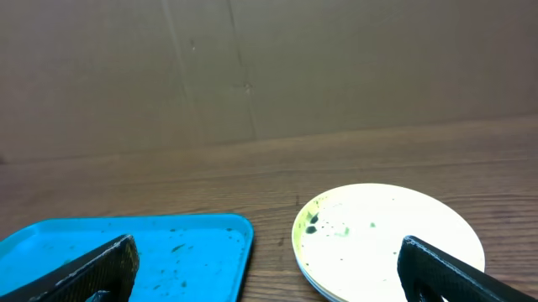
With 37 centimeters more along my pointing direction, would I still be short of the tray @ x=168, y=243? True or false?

false

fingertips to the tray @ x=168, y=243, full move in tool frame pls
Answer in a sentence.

The hand-frame displacement from the fingertips to the tray @ x=168, y=243 is 13.7 centimeters left, 20.3 centimeters down and 21.5 centimeters forward.

